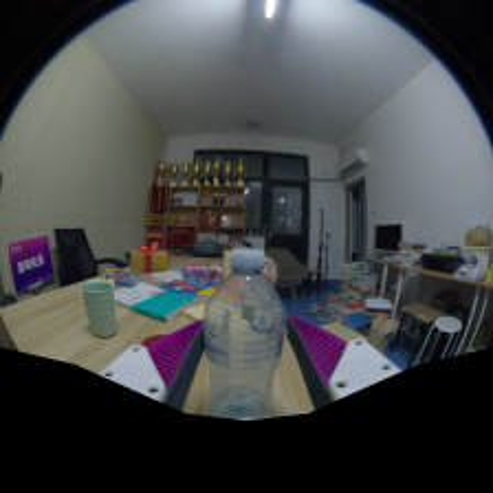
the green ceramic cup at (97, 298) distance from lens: 27.3 cm
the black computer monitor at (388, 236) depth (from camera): 209.4 cm
